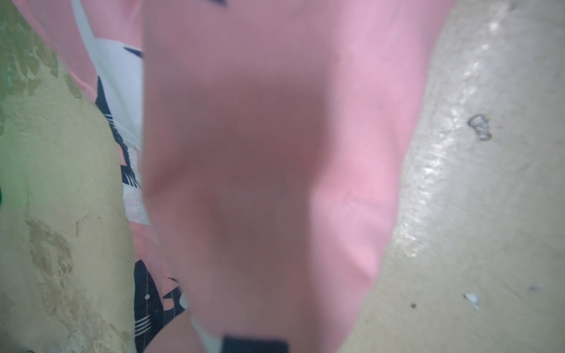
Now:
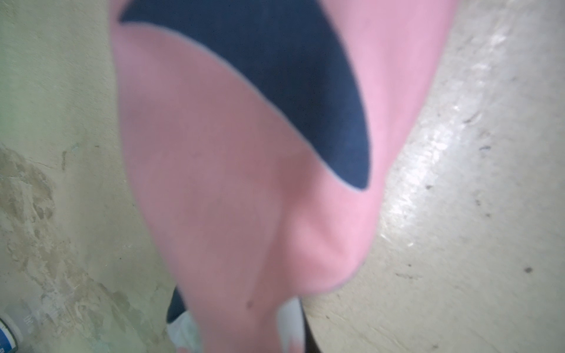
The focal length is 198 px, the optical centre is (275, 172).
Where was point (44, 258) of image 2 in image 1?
[68, 304]
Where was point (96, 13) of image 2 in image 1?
[90, 128]
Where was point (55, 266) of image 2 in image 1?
[76, 311]
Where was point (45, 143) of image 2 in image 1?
[63, 216]
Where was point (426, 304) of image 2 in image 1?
[353, 337]
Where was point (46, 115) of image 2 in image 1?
[63, 196]
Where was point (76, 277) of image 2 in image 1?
[93, 319]
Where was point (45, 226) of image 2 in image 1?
[67, 278]
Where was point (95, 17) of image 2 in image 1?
[90, 131]
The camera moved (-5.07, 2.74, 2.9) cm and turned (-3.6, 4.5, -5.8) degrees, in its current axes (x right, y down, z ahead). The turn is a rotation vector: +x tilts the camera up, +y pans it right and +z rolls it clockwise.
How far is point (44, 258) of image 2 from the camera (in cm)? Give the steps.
Match in image 1: (68, 304)
Lens distortion: small, but non-square pixels can throw off triangulation
Estimated depth ≈ 19.2 cm
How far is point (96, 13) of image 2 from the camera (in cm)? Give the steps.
Match in image 1: (90, 128)
Lens distortion: small, but non-square pixels can throw off triangulation
Estimated depth ≈ 11.1 cm
